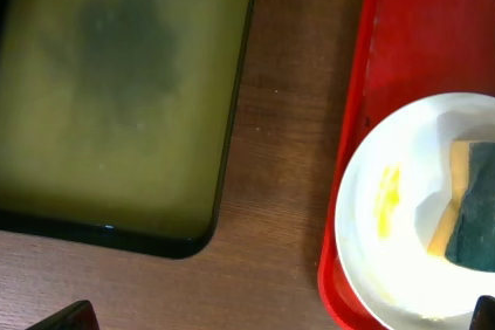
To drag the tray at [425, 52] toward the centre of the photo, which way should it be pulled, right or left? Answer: left
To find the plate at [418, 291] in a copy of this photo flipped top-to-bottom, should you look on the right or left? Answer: right
